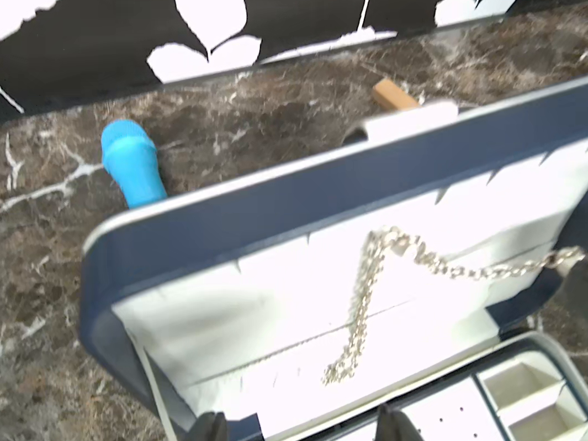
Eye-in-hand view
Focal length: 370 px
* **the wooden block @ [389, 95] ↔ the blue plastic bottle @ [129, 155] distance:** 28.3 centimetres
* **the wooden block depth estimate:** 42.4 centimetres
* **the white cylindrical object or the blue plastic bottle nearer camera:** The white cylindrical object
